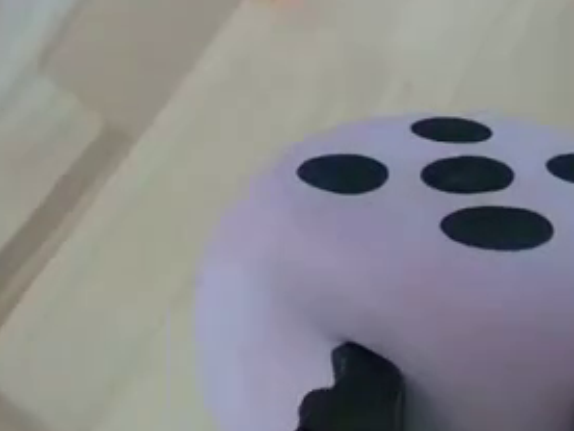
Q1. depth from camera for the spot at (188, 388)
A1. The depth is 249 mm.

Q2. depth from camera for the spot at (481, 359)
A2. The depth is 87 mm.

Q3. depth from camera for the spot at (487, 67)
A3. The depth is 240 mm.

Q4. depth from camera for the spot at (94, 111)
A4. The depth is 255 mm.

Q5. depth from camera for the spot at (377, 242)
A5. The depth is 104 mm.

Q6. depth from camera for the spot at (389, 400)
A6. The depth is 84 mm.

